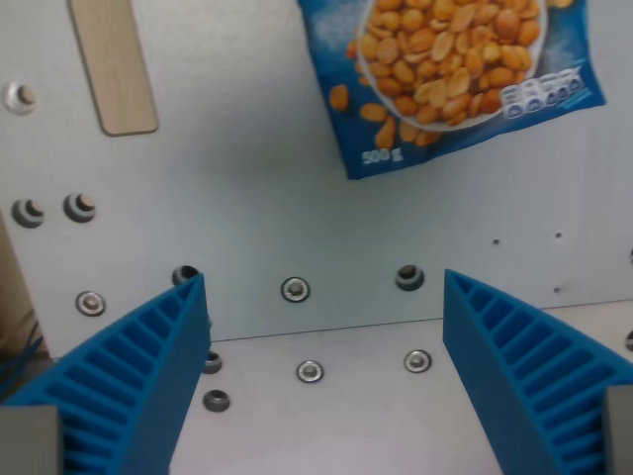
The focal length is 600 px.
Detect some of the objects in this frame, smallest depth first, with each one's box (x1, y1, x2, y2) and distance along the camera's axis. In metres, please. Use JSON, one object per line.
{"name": "blue peanut bag", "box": [299, 0, 605, 179], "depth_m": 0.295}
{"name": "wooden strip", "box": [69, 0, 158, 136], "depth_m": 0.306}

